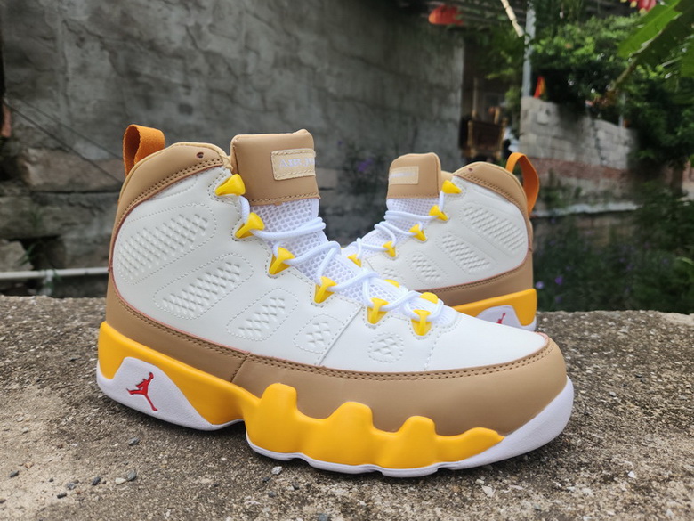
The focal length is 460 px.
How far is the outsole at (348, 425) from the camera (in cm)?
28.8
